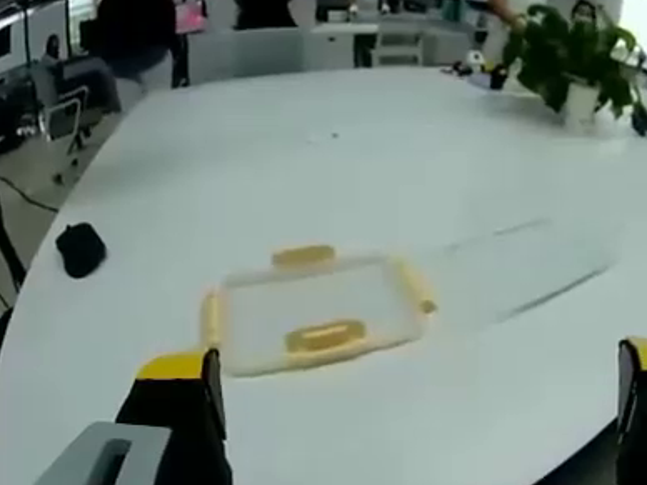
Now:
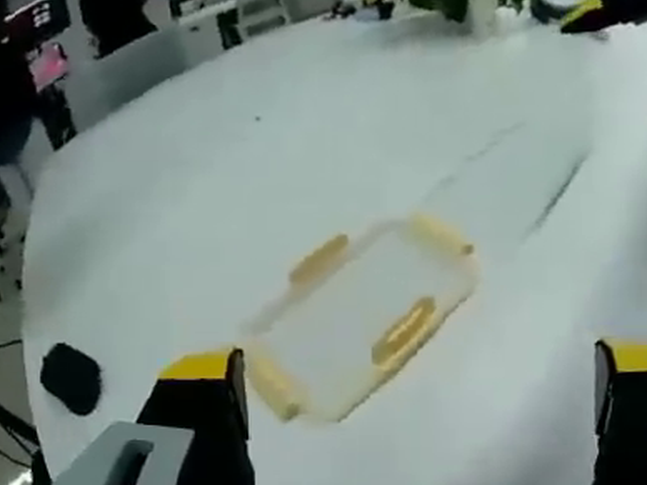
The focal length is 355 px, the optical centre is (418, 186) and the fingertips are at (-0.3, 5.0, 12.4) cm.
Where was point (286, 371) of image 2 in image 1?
[230, 323]
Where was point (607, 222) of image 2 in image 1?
[584, 339]
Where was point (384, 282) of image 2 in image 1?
[344, 299]
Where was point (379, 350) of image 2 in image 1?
[292, 340]
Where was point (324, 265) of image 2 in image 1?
[306, 264]
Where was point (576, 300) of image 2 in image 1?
[508, 397]
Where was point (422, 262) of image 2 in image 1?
[385, 299]
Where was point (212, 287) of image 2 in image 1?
[220, 242]
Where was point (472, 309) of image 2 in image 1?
[403, 354]
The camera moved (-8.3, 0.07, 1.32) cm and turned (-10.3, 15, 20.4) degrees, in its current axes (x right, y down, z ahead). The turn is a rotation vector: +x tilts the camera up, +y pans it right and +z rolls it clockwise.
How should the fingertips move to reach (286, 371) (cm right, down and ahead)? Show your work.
Match in image 1: (230, 323)
Lens distortion: significant, but it mostly cancels in the depth
Corrected for the turn = (230, 323) rotated by (10.3, -15, -20.4) degrees = (171, 349)
Shift in x = 171 - 286 = -115 px
Pixels from centre = 171 - 418 = -247 px
Depth = (focal length * move right - pixels from centre * move ahead) / shift = (355 * (-8.3) - (-247) * 1.32) / (-115) = (-2946.5 - (-326.04)) / (-115) = -2620.46 / (-115) = 22.8 cm
Right of the camera: about -10.0 cm
Down from the camera: about 14.0 cm
From the fingertips = (right, down, depth) - fingertips = (-10.0, 14.0, 22.8) - (-0.3, 5.0, 12.4) = (-9.7, 9.0, 10.4) cm
If I closed now, would that point be between the fingertips? no
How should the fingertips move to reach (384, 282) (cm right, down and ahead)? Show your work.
Match in image 1: (344, 299)
Lens distortion: small
Corrected for the turn = (344, 299) rotated by (10.3, -15, -20.4) degrees = (283, 274)
Shift in x = 283 - 384 = -101 px
Pixels from centre = 283 - 418 = -135 px
Depth = (focal length * move right - pixels from centre * move ahead) / shift = (355 * (-8.3) - (-135) * 1.32) / (-101) = (-2946.5 - (-178.2)) / (-101) = -2768.3 / (-101) = 27.4 cm
Right of the camera: about -2.7 cm
Down from the camera: about 7.6 cm
From the fingertips = (right, down, depth) - fingertips = (-2.7, 7.6, 27.4) - (-0.3, 5.0, 12.4) = (-2.4, 2.6, 15.0) cm
If I closed now, would that point be between the fingertips? no
